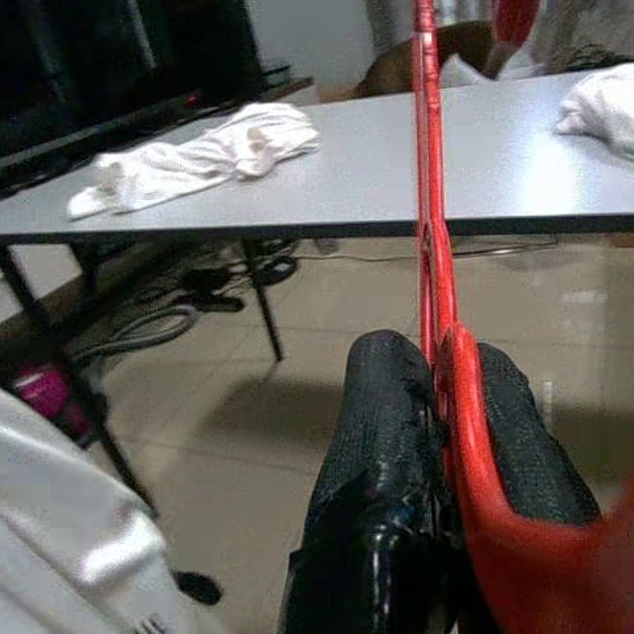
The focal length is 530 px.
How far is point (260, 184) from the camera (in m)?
0.669
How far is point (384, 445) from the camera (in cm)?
6.3
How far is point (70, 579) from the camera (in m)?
0.258
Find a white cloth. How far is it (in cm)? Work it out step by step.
Pixel: (146, 176)
Opposite edges: (69, 202), (310, 122)
Size in pixels = √((310 − 69)² + (202 − 122)²) = 254 px
Actual size ≈ 34.8 cm
Distance = focal length × actual size ÷ size in pixels = 530 × 34.8 ÷ 254 = 72.6 cm
